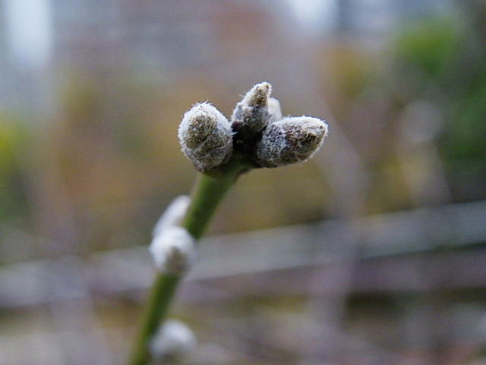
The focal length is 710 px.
**Question:** The dried bud casing at (291,141) — depth? Roughly is fine.
**Answer:** 0.06 meters

**Question:** How far does the camera sit from the terminal bud cluster? Roughly is fine.
**Answer:** 0.06 meters

**Question:** Please report the distance between the lens and the surface at (283,132). Roughly is fine.
**Answer:** 0.06 meters

**Question:** please estimate depth for the surface at (251,146)
Roughly is fine.
**Answer:** 0.06 meters

